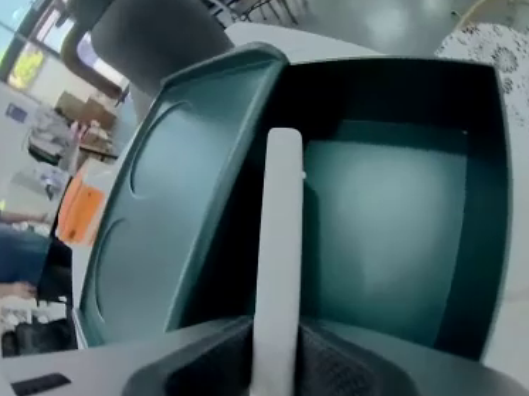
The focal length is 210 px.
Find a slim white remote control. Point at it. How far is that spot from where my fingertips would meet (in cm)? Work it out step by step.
Where the fingertips would meet: pixel (261, 313), depth ≈ 10.7 cm
Slim white remote control: pixel (277, 263), depth ≈ 9.7 cm
Forward = object depth − fingertip depth = 9.7 − 10.7 = -1.0 cm
Right of the fingertips ≈ 0.8 cm
Down from the fingertips ≈ -3.0 cm
Straight-line distance = √(forward² + right² + down²) = √((-1.0)² + 0.8² + (-3.0)²) = 3.3 cm
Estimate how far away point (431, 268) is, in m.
0.100
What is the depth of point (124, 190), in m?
0.160
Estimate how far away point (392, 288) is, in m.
0.107
